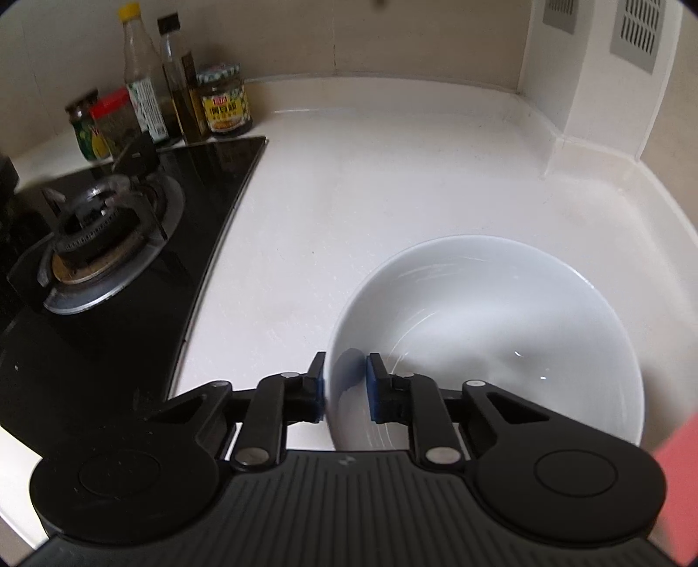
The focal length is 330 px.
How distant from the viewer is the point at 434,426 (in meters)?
0.07

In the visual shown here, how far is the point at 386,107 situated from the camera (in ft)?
1.40

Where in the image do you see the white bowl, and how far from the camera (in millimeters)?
[502,332], 183 millimeters

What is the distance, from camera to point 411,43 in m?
0.35

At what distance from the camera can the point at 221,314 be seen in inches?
8.93

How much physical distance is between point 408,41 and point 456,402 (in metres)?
0.46

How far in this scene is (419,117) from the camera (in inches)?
16.46

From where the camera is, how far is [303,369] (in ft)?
0.66

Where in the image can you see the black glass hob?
[131, 305]

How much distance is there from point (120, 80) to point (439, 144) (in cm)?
51.4

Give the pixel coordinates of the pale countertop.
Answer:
(349, 183)

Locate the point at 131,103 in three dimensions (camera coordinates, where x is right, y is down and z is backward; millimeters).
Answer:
(-317, -264, -341)

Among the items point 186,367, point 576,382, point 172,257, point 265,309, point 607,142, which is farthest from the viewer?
point 607,142

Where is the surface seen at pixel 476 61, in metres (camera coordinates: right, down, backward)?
(0.182, -0.320, -0.361)

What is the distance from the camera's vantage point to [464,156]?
35.4 cm

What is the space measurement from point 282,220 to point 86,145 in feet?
1.40

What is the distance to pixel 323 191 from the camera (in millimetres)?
312

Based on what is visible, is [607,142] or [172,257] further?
[607,142]

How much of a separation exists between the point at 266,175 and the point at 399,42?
10.48 inches

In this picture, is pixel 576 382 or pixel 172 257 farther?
pixel 172 257
